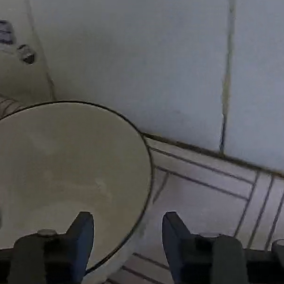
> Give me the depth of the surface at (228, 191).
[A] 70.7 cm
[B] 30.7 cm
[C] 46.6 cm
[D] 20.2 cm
D
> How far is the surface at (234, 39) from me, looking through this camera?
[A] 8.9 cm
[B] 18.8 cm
B
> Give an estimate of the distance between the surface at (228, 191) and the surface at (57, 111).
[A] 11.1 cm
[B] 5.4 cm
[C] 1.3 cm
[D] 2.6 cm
A
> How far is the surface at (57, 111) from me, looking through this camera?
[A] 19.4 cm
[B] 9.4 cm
A
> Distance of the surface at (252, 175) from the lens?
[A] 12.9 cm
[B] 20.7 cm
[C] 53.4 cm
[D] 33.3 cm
B
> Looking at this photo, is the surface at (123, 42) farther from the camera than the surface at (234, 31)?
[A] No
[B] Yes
B
